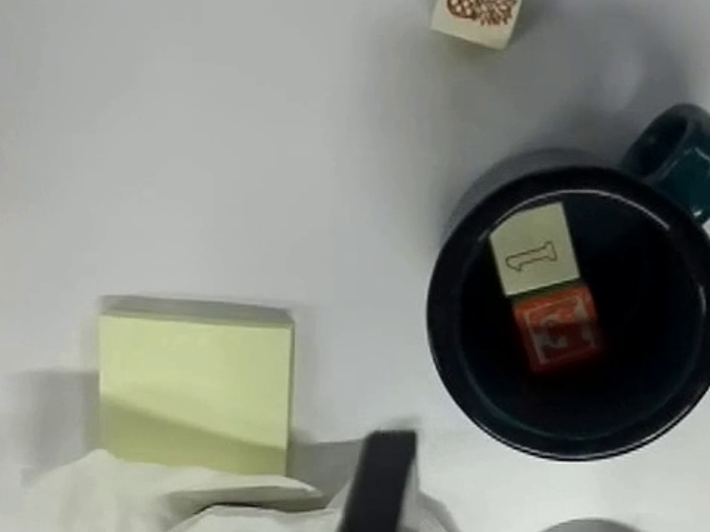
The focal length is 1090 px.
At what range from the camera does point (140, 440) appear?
46.3 centimetres

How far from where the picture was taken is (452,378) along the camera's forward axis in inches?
14.70

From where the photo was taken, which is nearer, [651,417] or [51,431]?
[651,417]

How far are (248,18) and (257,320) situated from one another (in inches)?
4.78

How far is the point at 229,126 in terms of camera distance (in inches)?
17.58

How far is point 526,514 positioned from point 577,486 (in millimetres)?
26

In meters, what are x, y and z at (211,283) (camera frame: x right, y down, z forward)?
(-0.058, 0.008, 0.462)

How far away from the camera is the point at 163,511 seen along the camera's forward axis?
469 millimetres

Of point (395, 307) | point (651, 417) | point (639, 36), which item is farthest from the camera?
point (395, 307)

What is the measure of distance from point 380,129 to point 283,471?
149 millimetres

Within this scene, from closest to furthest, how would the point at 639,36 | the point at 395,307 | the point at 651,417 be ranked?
the point at 651,417, the point at 639,36, the point at 395,307

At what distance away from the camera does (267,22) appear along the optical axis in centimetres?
43.6

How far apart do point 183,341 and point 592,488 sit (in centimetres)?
18.7

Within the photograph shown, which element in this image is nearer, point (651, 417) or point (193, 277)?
point (651, 417)

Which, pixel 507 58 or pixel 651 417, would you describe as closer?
pixel 651 417

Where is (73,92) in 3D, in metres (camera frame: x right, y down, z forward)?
(-0.108, -0.067, 0.449)

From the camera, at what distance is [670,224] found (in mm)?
354

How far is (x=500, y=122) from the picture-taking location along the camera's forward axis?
1.431 feet

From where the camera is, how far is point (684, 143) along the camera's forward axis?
375mm

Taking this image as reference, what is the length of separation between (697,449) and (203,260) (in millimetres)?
227

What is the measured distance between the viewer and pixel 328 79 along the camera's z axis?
0.439 m

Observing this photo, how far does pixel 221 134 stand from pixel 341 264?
7.0 centimetres

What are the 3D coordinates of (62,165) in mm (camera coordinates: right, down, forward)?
(-114, -39, 456)
